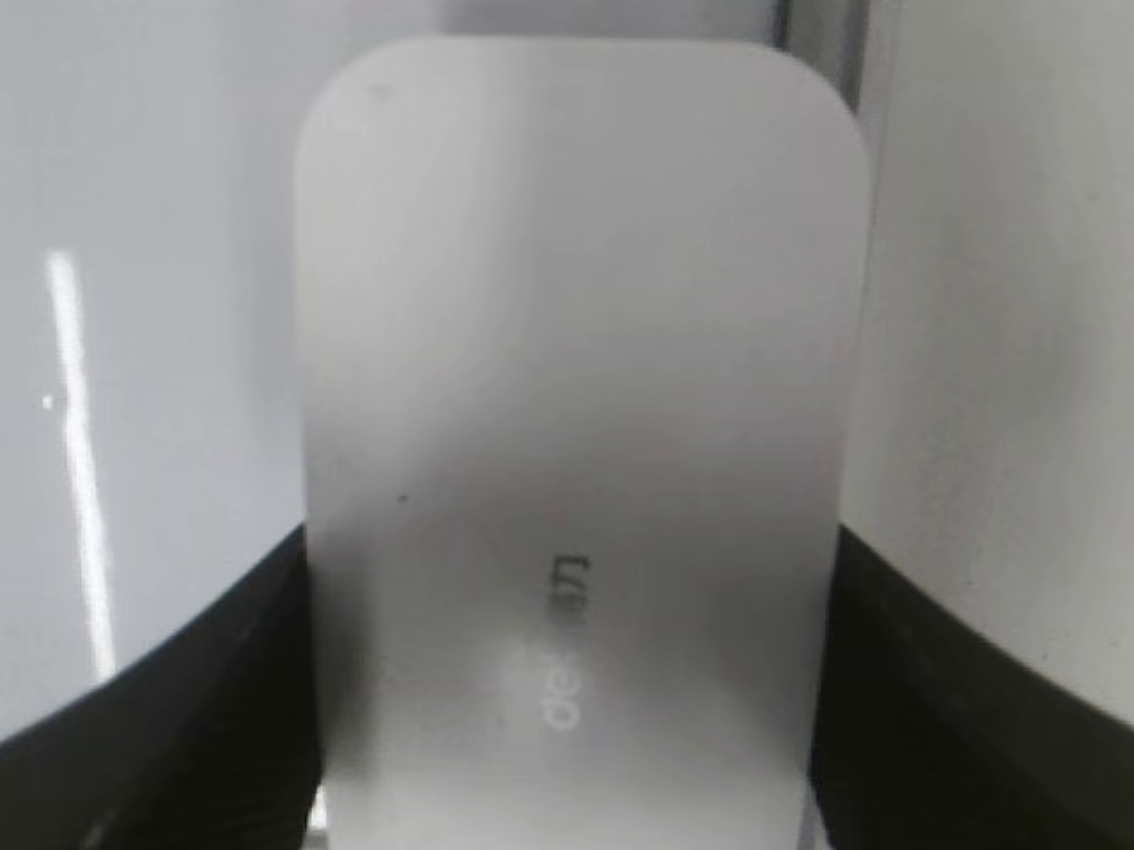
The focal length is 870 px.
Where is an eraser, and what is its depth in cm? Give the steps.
Position in the image: (567, 355)
Endpoints: (305, 443), (842, 443)
Span in pixels = 842 - 305 = 537 px
Physical span ~ 5.8 cm
Depth = focal length * physical span / span in pixels = 870 * 5.8 / 537 = 9.4 cm
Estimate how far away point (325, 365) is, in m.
0.09
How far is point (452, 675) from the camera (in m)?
0.10
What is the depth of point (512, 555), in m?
0.10
